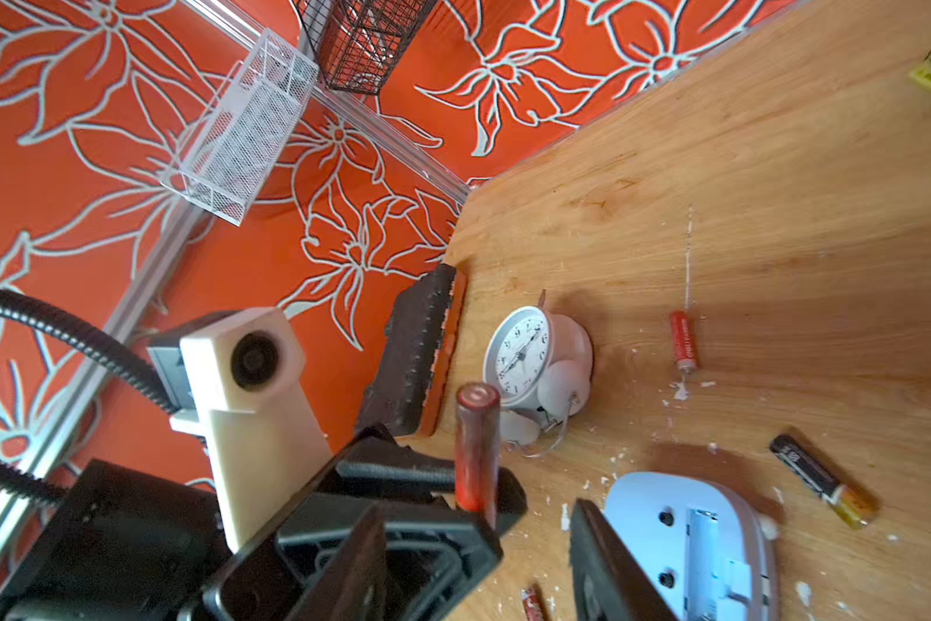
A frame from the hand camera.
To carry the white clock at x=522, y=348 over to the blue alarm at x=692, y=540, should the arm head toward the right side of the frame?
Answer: yes
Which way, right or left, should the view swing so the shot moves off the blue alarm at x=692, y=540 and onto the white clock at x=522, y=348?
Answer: left
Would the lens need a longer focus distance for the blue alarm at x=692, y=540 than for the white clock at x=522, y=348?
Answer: no
